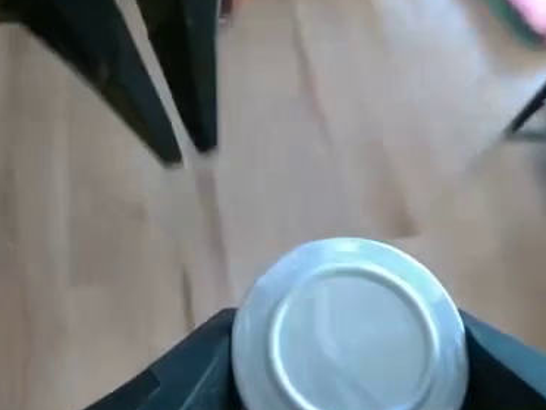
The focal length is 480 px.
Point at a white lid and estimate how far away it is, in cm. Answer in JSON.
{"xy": [348, 353], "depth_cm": 8.2}
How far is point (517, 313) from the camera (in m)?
0.310
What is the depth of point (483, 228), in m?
0.338
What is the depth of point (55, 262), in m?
0.257
